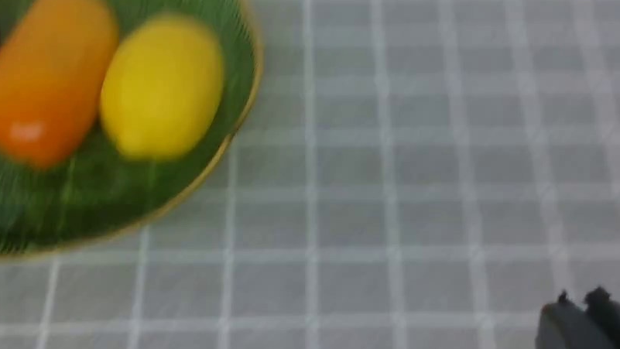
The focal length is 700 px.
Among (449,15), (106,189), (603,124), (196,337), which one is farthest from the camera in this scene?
(449,15)

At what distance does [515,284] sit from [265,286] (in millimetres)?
142

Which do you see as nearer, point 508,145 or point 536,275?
point 536,275

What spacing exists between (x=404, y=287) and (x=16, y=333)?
0.21m

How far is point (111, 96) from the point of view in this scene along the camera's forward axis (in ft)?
1.27

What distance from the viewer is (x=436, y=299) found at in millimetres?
393

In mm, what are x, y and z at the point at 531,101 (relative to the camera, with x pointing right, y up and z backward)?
(145, 48, -461)

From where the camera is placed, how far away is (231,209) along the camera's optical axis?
1.364ft

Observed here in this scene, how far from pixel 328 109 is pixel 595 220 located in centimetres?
17.6

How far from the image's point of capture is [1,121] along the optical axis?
0.38 meters

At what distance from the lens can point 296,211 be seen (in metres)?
0.42

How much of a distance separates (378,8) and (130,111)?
0.20 m

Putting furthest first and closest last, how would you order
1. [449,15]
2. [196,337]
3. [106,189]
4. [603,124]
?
[449,15]
[603,124]
[106,189]
[196,337]

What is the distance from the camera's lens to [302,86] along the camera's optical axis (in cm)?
46.1

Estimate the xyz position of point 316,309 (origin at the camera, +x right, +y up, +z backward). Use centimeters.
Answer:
(0.4, -7.5, -38.8)

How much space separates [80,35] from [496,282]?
0.913 ft

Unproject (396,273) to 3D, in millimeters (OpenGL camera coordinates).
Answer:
(49, -57, -400)

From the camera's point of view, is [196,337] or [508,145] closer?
[196,337]

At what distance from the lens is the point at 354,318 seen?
386 mm

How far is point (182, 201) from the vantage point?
1.365ft

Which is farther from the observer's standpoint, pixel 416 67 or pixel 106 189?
pixel 416 67

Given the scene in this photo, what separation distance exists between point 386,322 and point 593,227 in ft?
0.46

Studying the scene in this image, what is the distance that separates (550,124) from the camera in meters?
0.45
